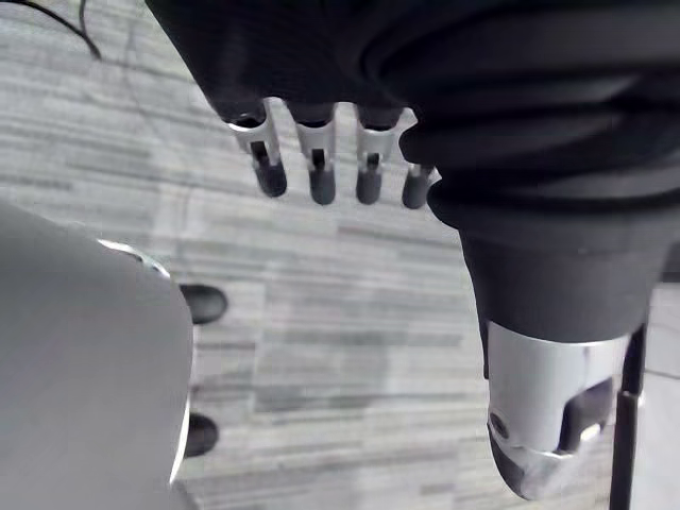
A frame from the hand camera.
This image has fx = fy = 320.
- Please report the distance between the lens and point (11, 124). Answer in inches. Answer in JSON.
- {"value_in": 18.5}
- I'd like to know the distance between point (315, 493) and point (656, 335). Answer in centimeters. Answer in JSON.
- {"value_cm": 98.1}
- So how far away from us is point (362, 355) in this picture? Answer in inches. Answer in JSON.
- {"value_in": 26.4}
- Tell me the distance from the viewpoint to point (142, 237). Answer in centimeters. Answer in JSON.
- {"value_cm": 53.1}
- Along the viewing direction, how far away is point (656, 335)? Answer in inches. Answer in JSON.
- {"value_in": 34.8}
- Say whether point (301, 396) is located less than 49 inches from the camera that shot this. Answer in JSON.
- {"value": true}
